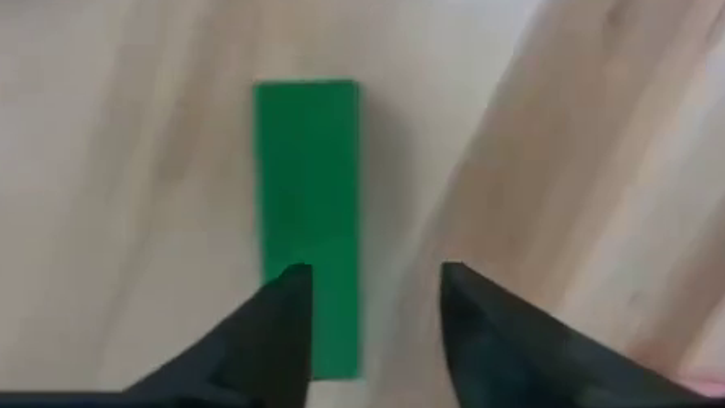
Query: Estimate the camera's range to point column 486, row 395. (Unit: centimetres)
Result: 8.4 centimetres
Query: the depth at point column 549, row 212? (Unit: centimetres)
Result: 14.4 centimetres
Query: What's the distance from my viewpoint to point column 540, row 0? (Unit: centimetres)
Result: 12.9 centimetres
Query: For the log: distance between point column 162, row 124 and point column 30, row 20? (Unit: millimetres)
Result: 39 millimetres
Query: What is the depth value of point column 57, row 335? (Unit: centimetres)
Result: 14.1 centimetres
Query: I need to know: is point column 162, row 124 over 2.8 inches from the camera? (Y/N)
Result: Y
